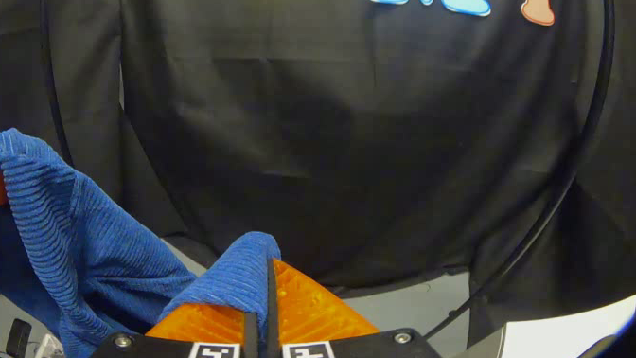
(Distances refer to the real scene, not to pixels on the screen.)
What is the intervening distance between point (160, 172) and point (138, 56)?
1.522 ft

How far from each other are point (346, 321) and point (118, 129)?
102.9 centimetres

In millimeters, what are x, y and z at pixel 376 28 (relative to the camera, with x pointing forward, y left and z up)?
(672, -164, 416)

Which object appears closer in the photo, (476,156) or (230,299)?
(230,299)

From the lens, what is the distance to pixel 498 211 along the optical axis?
96.3 centimetres

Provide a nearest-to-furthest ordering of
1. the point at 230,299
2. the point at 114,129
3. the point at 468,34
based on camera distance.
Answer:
the point at 230,299 < the point at 468,34 < the point at 114,129

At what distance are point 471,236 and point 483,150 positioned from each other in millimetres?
424

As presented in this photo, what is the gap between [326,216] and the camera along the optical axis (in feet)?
3.04

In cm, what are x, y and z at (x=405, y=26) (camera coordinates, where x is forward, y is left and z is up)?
(65.8, -24.1, 41.9)

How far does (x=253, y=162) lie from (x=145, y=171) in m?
0.41

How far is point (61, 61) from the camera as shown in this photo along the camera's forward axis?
566mm

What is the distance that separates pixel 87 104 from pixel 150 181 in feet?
1.23

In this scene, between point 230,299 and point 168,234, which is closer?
point 230,299

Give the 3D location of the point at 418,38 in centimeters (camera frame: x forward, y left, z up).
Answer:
(66.7, -27.4, 38.3)

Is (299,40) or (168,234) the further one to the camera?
(168,234)

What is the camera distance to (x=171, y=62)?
78.5cm

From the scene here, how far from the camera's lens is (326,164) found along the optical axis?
2.753ft

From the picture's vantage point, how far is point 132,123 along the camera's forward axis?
0.90 m

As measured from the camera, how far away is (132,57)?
79.9 cm

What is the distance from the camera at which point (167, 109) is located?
0.85m

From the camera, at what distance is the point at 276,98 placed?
77.6 cm

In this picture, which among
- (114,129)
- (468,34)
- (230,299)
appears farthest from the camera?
(114,129)

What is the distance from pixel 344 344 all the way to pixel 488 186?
39.12 inches
